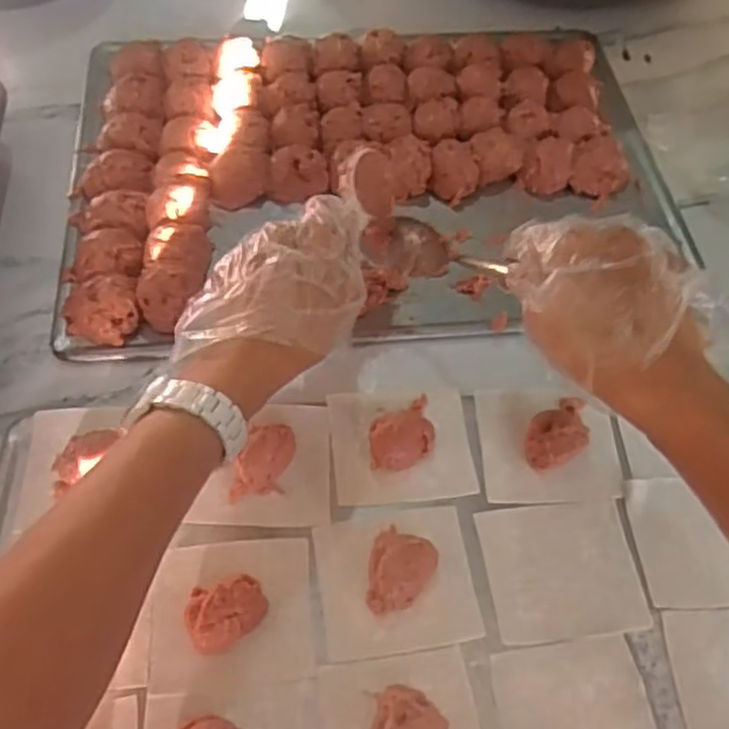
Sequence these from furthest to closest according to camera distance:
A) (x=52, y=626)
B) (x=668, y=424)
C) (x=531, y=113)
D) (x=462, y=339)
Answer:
1. (x=531, y=113)
2. (x=462, y=339)
3. (x=668, y=424)
4. (x=52, y=626)

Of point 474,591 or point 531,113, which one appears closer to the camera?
point 474,591

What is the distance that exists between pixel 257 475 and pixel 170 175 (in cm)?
24.1

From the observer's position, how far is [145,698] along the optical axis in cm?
36.9

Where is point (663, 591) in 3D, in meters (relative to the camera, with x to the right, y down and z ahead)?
(0.165, 0.126, 0.404)

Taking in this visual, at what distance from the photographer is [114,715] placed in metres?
0.365

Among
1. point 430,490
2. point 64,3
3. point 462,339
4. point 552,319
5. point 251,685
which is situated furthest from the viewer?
point 64,3

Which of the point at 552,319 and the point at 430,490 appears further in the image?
the point at 430,490

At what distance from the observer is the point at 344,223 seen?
0.408 meters

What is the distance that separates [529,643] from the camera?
38.7cm

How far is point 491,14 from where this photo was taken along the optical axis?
0.696m

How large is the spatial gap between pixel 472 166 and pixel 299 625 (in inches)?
13.92

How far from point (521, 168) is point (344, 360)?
221mm

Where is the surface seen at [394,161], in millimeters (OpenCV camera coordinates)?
(22, -151, 549)

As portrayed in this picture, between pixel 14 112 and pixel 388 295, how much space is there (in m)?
0.342

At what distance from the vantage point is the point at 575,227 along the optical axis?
348mm

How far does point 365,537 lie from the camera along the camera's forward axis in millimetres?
418

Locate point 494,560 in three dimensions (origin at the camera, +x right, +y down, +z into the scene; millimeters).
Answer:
(73, 110, 414)

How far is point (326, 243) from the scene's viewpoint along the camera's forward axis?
1.262ft

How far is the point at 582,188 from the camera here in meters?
0.569

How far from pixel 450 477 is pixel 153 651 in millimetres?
189

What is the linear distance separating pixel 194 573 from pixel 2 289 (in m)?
0.249

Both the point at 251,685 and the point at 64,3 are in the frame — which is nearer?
the point at 251,685
